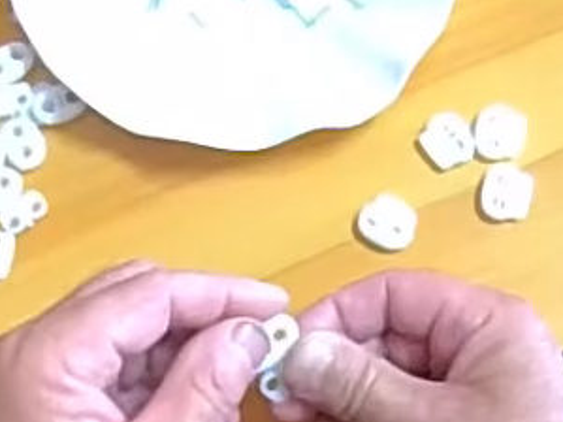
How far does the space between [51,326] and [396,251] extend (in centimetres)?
15.1

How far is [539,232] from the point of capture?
0.429 meters

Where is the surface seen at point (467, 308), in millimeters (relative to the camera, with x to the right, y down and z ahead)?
(62, 32, 356)

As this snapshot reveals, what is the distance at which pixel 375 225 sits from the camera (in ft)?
1.412

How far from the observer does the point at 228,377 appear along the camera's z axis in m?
0.341

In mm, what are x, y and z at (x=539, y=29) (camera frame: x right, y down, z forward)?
(113, -80, 457)

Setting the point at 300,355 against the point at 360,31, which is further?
the point at 360,31

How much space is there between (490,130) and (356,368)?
5.15 inches

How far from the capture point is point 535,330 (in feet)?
1.159

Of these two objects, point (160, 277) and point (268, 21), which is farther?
point (268, 21)

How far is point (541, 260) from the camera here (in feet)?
1.396

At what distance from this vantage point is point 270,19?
0.457 meters

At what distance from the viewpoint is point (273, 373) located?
1.205 feet

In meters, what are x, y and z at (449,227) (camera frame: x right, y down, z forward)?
(0.068, 0.007, 0.429)

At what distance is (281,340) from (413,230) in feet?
0.297

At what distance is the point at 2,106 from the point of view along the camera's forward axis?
0.453m

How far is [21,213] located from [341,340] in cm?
15.4

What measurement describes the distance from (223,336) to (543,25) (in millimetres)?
211

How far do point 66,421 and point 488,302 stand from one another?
0.450 ft

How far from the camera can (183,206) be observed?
17.47 inches

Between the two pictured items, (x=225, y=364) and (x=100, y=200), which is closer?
(x=225, y=364)
